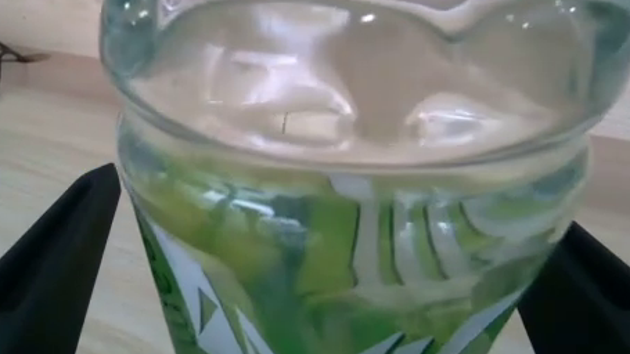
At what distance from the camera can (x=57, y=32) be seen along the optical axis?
624mm

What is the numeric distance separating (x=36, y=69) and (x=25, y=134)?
0.218 m

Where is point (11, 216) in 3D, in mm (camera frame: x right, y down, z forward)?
(-206, 27, 288)

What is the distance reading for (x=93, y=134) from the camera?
394mm

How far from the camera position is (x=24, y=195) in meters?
0.310

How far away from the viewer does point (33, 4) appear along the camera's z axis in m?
0.620

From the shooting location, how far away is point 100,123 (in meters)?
0.415

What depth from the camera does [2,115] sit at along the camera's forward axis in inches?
17.17

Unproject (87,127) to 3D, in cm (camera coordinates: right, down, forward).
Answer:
(-21.1, -4.6, 40.7)

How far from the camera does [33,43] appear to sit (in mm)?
650

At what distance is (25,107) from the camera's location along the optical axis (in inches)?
17.86

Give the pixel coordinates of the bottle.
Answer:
(351,223)
